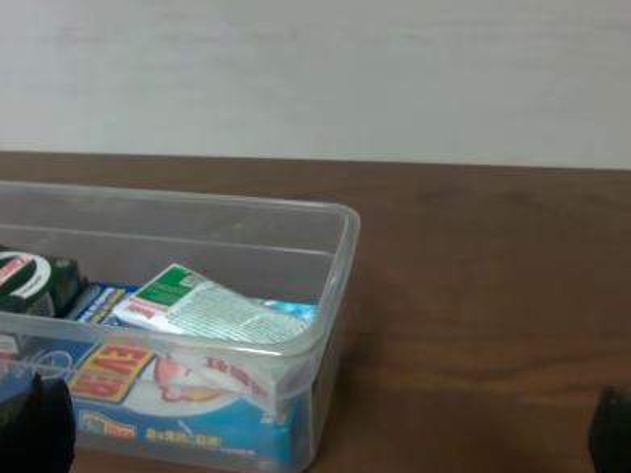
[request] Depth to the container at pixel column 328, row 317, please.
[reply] ~0.237 m
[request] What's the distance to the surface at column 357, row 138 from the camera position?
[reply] ~0.590 m
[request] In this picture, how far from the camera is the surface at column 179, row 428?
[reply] ~0.268 m
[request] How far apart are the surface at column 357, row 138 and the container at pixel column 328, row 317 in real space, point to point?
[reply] ~0.385 m
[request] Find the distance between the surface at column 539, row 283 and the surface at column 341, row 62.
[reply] ~0.301 m
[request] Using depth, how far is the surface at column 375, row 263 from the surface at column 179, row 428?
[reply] ~0.218 m
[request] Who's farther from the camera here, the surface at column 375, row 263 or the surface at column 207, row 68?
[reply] the surface at column 207, row 68
